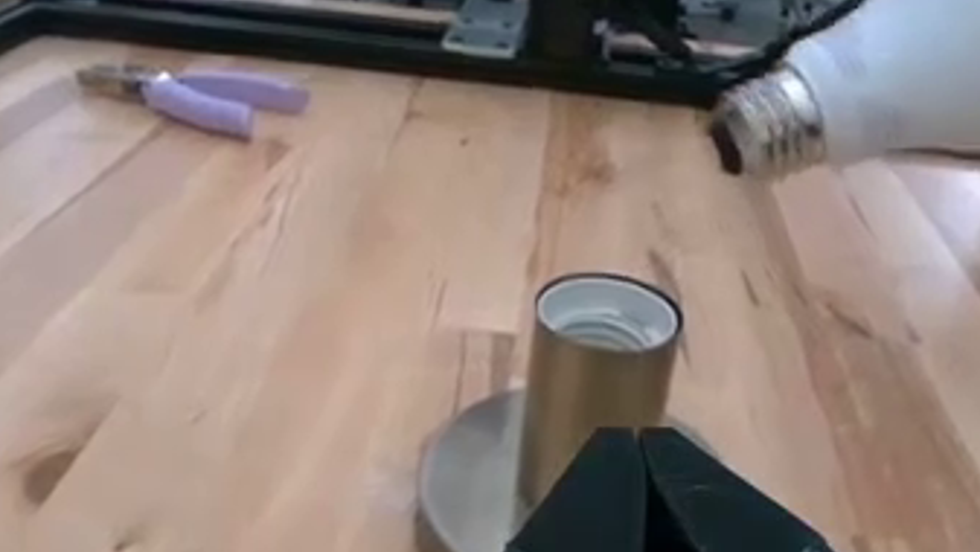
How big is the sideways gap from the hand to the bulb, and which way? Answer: Right 78mm.
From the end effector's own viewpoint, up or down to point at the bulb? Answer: Up.
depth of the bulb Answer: 216mm.
